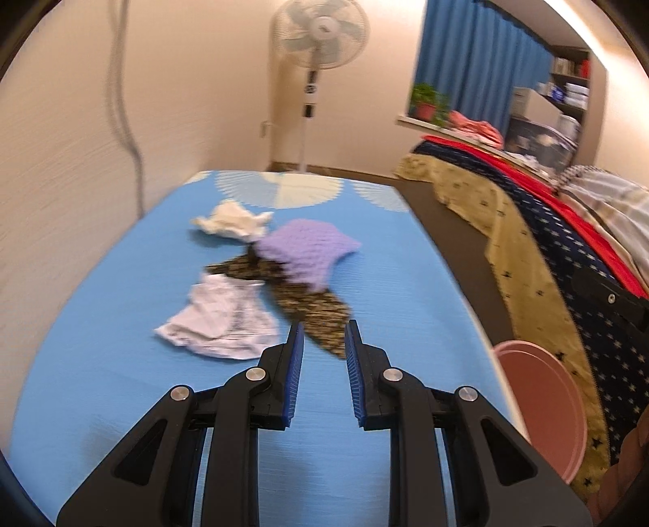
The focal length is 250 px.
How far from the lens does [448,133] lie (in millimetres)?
1325

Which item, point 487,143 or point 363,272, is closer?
point 363,272

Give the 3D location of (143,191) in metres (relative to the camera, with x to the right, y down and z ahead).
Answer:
(-0.287, -0.117, 0.306)

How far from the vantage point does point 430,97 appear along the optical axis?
4.374 ft

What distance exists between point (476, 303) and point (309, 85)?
3.839ft

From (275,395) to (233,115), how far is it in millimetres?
812

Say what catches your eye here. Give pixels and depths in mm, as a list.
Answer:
- blue bench (122,365): 148 mm
- purple cloth (310,249): 243 mm
- patterned wrapper (308,308): 234 mm
- cream tissue wad (233,221): 306 mm

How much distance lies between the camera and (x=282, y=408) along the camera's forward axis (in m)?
0.07

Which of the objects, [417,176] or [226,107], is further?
[417,176]

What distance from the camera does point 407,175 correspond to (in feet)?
3.42

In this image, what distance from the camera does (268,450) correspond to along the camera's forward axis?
0.429 feet

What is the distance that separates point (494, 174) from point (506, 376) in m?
0.49

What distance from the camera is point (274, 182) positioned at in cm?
47.9

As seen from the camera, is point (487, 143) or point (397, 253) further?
point (487, 143)

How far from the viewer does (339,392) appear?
17.6 centimetres

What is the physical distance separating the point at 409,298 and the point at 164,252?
0.994 feet

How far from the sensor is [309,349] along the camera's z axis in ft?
0.67

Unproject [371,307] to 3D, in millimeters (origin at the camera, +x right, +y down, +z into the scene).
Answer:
(48, 44, 254)
